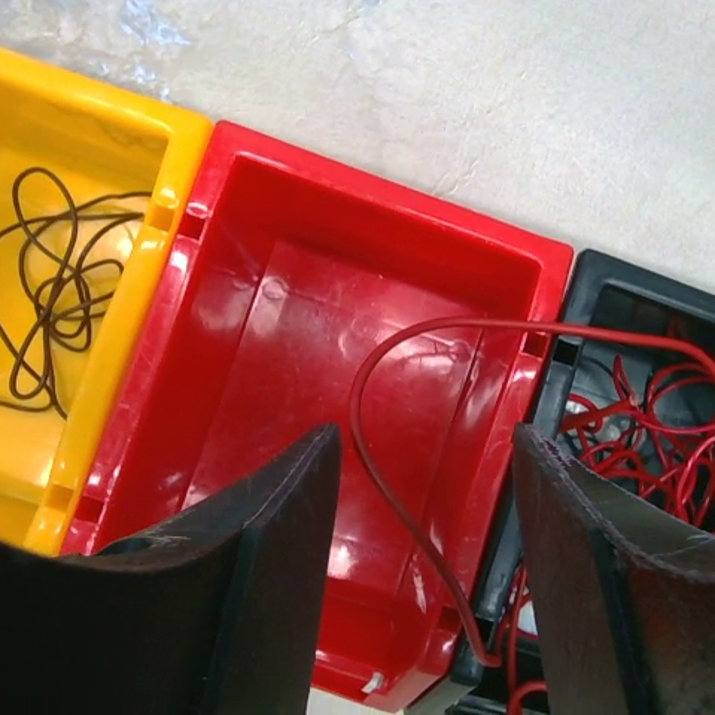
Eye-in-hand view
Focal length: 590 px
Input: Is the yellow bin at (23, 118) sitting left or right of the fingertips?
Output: left
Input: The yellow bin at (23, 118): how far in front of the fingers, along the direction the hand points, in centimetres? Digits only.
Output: 10.5
